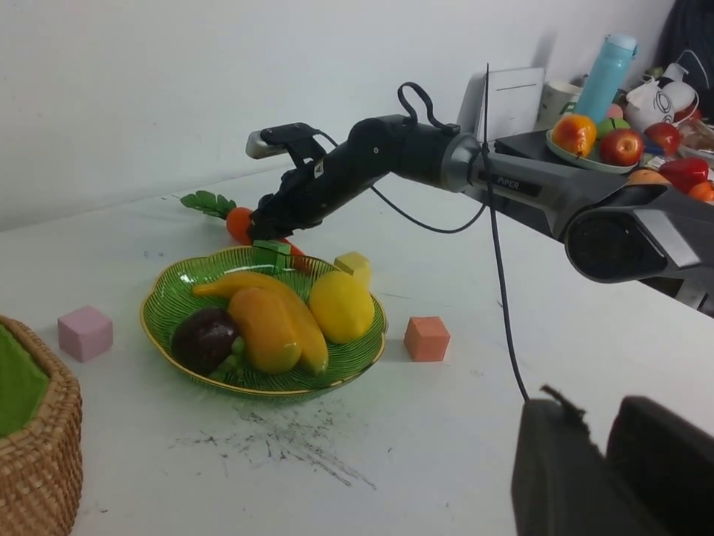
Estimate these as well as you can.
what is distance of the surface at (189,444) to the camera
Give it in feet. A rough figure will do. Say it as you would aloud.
two feet
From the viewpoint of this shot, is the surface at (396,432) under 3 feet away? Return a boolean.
true
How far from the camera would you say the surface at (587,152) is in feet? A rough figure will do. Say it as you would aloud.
four feet
